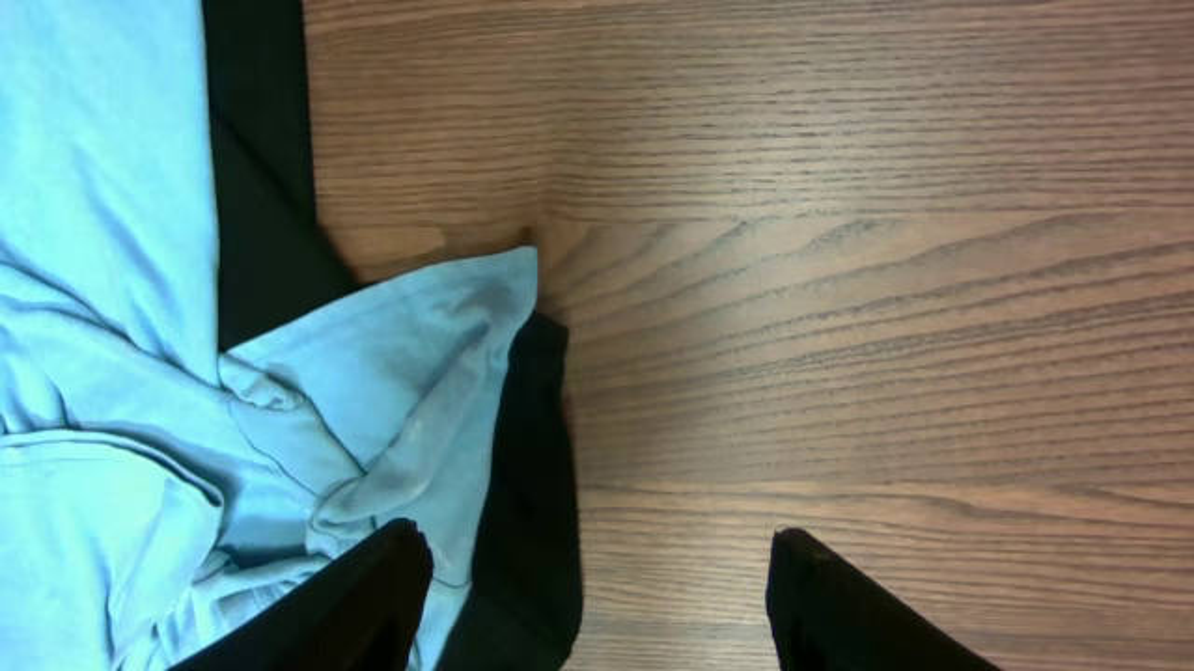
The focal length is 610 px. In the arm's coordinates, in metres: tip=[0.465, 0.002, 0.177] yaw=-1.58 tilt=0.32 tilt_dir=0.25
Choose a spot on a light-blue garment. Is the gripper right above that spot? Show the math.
Light-blue garment: at (206, 466)
Where the gripper would land: (630, 352)
Offset right in the picture ~ -0.196 m
Offset up in the picture ~ -0.058 m
Picture right, in the arm's axes = (cos(yaw), sin(yaw)) = (cos(-1.58), sin(-1.58)) = (-0.009, -1.000)
Picture up, in the arm's axes = (-sin(yaw), cos(yaw)) = (1.000, -0.009)
Move = offset right * picture right + offset up * picture up = -0.196 * (-0.009, -1.000) + (-0.058) * (1.000, -0.009) = (-0.056, 0.197) m
New position = tip + move = (0.465, 0.002) + (-0.056, 0.197) = (0.409, 0.199) m
Length of the move = sqrt((-0.056)**2 + 0.197**2) = 0.205 m
Lined up (within 0.02 m)? 0.205 >= 0.02, so no
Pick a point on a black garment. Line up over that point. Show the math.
Black garment: at (284, 271)
Where the gripper would land: (630, 352)
Offset right in the picture ~ -0.152 m
Offset up in the picture ~ 0.034 m
Picture right, in the arm's axes = (cos(yaw), sin(yaw)) = (cos(-1.58), sin(-1.58)) = (-0.009, -1.000)
Picture up, in the arm's axes = (-sin(yaw), cos(yaw)) = (1.000, -0.009)
Move = offset right * picture right + offset up * picture up = -0.152 * (-0.009, -1.000) + 0.034 * (1.000, -0.009) = (0.035, 0.152) m
New position = tip + move = (0.465, 0.002) + (0.035, 0.152) = (0.500, 0.154) m
Length of the move = sqrt(0.035**2 + 0.152**2) = 0.156 m
Lined up already (within 0.02 m)? 0.156 >= 0.02, so no
